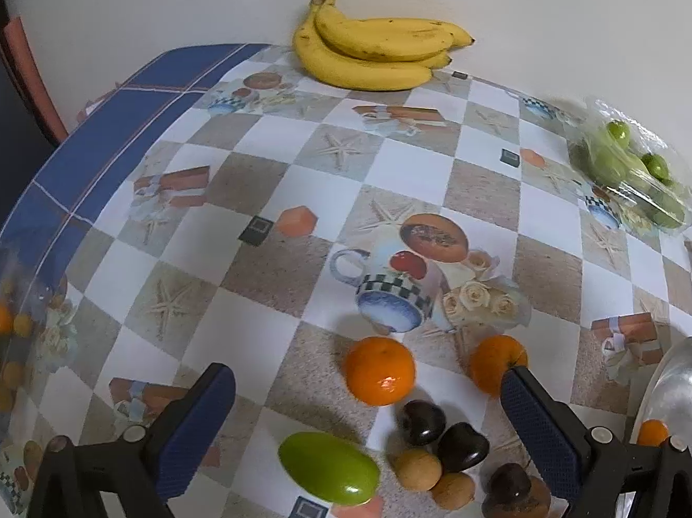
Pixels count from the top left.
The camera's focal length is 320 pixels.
<question>To correct an aim that landed on the orange near <378, 364> when the glossy checkered oilcloth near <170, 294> was the target, which way in the image should it move, right or left?</question>
<answer>left</answer>
<question>If this shot were displayed mirrored, like a selfie preview, is the orange near <378, 364> on the left or right of the glossy checkered oilcloth?</question>
<answer>left</answer>
